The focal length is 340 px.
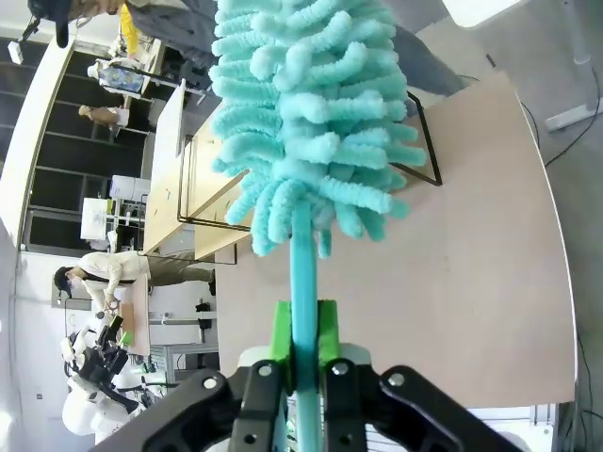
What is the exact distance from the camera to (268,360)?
0.105 m

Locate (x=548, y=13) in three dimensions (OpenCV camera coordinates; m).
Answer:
(1.171, -1.043, 1.044)

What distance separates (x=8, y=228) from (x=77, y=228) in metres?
1.490

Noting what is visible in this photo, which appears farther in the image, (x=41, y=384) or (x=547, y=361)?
(x=41, y=384)

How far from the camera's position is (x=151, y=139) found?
20.783 feet

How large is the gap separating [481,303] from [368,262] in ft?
0.912

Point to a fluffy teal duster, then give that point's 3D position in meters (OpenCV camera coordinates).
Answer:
[312,123], at (0.003, -0.036, 0.107)

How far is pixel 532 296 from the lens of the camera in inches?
18.21

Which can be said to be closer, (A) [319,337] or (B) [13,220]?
(A) [319,337]

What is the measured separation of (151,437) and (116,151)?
758.0 cm

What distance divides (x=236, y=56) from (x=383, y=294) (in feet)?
2.140

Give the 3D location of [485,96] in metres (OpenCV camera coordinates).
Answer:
(0.354, -0.264, 0.552)

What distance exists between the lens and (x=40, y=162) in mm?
5299

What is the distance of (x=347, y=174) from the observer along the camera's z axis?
113mm

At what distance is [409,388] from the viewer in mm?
88

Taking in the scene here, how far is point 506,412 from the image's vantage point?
0.556 m

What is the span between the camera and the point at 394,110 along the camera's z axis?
10.7 cm

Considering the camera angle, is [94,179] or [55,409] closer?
[55,409]
